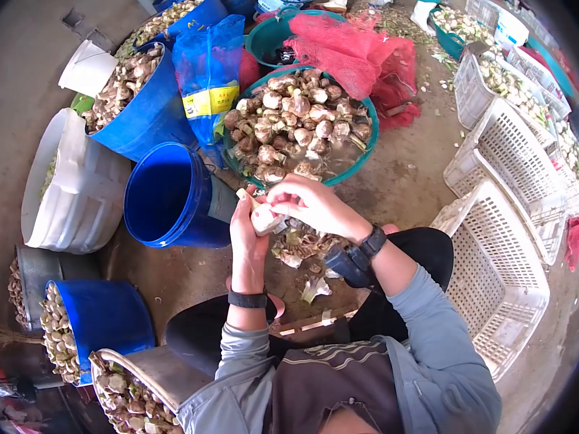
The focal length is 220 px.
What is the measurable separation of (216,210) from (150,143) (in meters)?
0.488

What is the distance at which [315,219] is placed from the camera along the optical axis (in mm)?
311

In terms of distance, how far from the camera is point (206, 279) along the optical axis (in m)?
0.845

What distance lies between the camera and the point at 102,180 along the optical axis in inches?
31.69

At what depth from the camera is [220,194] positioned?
66.4 centimetres

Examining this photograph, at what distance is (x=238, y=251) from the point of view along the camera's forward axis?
0.340 m

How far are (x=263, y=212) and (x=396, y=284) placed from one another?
23.6 centimetres

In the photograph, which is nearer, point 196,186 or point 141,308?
point 196,186

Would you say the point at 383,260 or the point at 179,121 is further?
the point at 179,121

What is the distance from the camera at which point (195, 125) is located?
2.696ft

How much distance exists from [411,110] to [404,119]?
6.6 cm

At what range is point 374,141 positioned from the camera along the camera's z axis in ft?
2.143

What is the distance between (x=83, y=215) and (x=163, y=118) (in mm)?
622

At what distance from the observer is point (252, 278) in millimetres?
342

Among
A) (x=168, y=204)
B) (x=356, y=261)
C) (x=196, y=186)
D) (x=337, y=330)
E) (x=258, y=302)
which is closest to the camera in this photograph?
(x=356, y=261)

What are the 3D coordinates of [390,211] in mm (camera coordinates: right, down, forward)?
(386, -21, 782)

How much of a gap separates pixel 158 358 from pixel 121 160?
972mm

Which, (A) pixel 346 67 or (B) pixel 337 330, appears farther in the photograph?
(A) pixel 346 67

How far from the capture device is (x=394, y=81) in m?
0.869

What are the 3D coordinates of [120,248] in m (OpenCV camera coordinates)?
(-0.986, 0.188, 1.021)

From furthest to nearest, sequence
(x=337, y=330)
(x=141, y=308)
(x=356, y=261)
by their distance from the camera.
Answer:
(x=141, y=308)
(x=337, y=330)
(x=356, y=261)

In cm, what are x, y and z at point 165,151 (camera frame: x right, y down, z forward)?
(-42.1, -22.9, 65.8)

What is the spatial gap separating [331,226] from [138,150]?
3.020 ft
